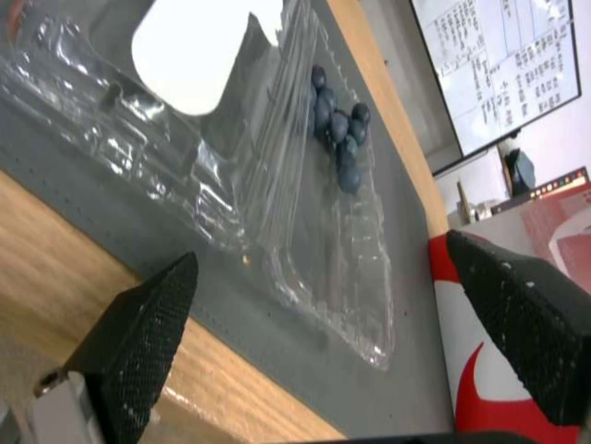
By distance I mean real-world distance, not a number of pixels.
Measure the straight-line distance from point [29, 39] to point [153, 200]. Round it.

2 inches

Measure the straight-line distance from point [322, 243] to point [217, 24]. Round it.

5 inches

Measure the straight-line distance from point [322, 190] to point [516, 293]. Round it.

7 inches

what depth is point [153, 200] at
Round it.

5 inches

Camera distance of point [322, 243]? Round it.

9 inches

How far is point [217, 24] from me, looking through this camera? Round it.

5 inches

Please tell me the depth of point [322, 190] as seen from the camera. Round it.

10 inches

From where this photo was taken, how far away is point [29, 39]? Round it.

4 inches

